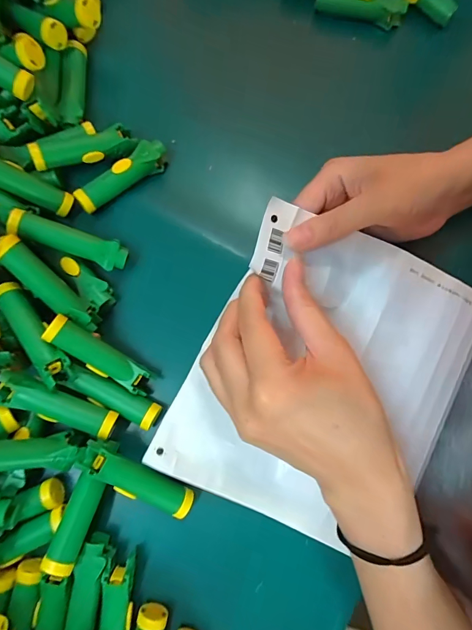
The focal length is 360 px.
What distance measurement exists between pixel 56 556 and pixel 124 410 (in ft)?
0.304

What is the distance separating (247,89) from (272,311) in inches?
16.86

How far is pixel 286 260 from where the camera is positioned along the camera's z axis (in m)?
0.231

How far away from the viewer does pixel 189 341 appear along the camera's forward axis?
30.3 centimetres

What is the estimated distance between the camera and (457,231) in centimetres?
30.4

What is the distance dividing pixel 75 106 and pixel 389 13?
0.282 metres

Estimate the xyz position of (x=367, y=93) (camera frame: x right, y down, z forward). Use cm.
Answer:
(18.3, -31.0, 50.4)

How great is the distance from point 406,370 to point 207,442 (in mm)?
150

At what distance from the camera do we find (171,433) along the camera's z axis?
242 mm

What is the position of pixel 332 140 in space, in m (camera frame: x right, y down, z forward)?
(0.160, -0.289, 0.595)

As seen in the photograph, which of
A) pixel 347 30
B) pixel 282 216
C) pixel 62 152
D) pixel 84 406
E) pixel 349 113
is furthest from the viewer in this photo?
pixel 349 113

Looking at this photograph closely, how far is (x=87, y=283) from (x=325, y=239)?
17.3 cm

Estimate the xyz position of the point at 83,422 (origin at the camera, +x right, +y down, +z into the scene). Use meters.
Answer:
(-0.104, 0.073, 0.245)

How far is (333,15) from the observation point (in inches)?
12.82

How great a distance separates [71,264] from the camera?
268 millimetres

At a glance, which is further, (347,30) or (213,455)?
(347,30)

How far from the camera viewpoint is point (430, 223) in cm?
24.5

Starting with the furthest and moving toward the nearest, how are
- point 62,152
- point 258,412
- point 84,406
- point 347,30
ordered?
point 347,30
point 62,152
point 84,406
point 258,412

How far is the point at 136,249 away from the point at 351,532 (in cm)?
24.7

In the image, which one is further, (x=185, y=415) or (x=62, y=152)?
(x=62, y=152)

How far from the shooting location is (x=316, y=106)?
0.541 m

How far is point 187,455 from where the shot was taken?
24.6cm

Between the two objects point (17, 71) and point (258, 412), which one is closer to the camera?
point (258, 412)
